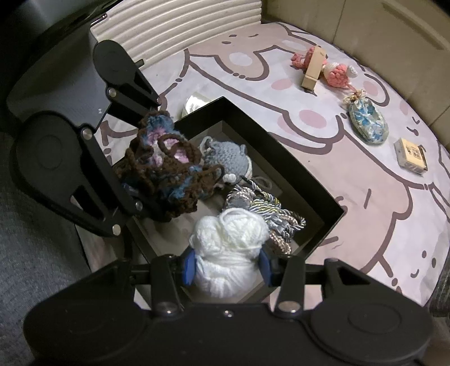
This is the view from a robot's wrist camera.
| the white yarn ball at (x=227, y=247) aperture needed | 45 millimetres |
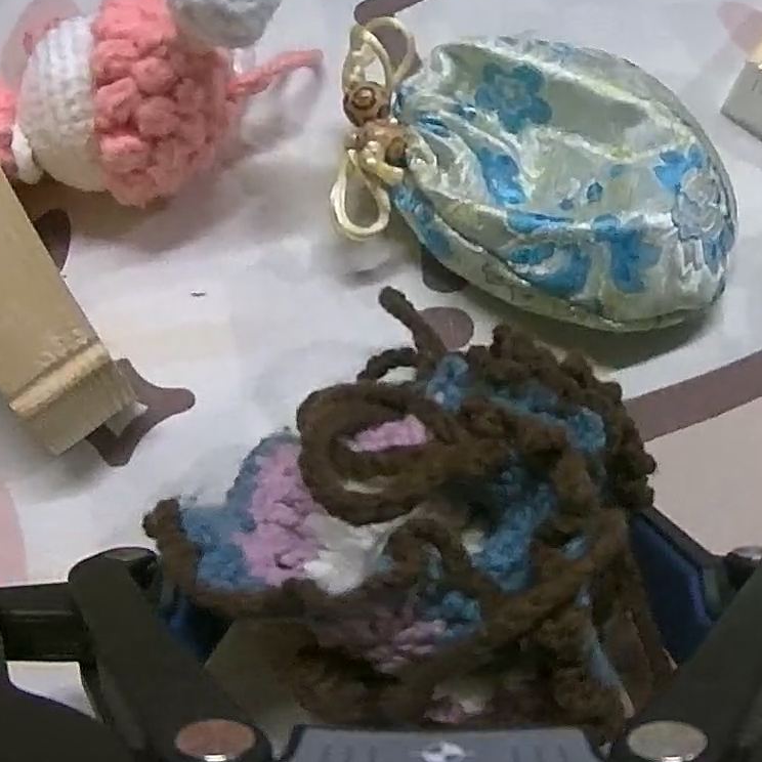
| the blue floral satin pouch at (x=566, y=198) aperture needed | 99 millimetres |
